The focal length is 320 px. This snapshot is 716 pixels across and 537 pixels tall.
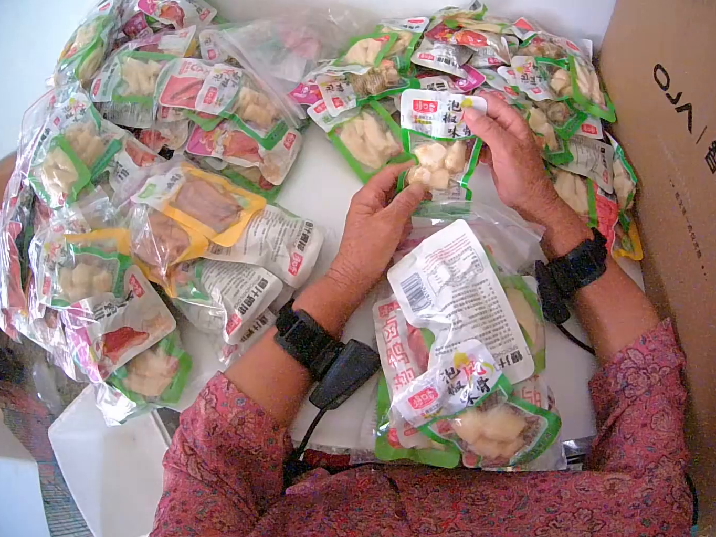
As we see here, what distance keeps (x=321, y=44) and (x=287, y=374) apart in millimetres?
489

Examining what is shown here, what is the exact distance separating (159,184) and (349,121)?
23.7 cm

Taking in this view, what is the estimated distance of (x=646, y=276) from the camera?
29.1 cm

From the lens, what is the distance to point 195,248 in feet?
0.886

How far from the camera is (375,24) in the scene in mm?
412

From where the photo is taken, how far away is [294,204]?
14.75 inches

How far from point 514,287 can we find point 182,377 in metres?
0.338

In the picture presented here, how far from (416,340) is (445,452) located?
104mm

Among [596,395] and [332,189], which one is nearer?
[596,395]

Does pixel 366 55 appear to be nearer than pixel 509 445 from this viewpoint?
No

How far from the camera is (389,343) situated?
0.271 meters

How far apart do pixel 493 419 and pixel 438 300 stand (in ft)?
0.332

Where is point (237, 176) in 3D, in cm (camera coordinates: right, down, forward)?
(-14.9, -11.1, 36.3)

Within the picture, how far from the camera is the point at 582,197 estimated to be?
1.034ft

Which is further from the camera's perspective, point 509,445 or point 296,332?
point 296,332

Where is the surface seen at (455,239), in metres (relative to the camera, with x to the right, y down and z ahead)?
(0.080, -0.024, 0.257)

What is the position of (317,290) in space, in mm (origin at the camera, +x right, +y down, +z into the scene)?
(-35, 19, 279)

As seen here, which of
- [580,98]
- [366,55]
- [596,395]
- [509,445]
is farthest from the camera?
[366,55]

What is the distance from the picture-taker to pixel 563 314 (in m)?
0.277

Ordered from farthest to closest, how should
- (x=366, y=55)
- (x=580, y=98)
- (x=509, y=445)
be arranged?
(x=366, y=55), (x=580, y=98), (x=509, y=445)

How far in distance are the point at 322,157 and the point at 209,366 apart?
11.82 inches

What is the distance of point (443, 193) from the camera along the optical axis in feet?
1.000

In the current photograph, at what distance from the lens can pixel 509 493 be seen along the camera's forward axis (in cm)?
20.9
